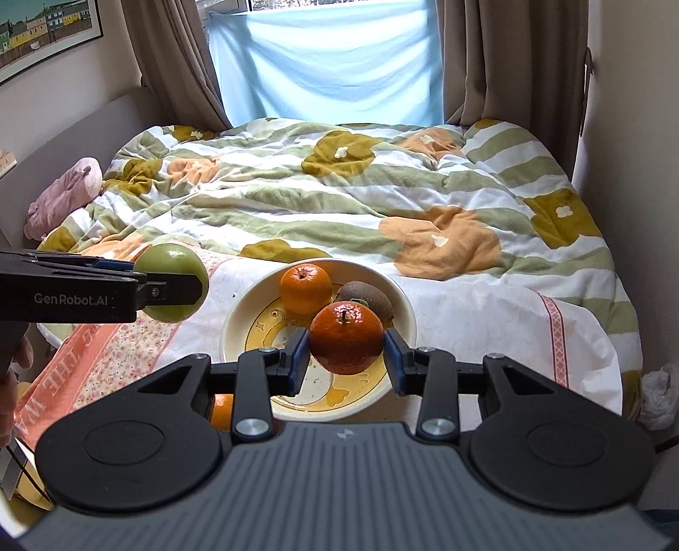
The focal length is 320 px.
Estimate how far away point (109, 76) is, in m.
1.089
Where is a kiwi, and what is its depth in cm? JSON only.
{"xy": [376, 299], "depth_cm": 31.0}
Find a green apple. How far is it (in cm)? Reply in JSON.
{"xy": [166, 257], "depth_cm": 16.9}
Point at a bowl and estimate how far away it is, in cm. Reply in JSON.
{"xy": [258, 322], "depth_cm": 35.0}
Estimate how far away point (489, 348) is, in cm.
29.8
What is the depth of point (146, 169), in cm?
103.8
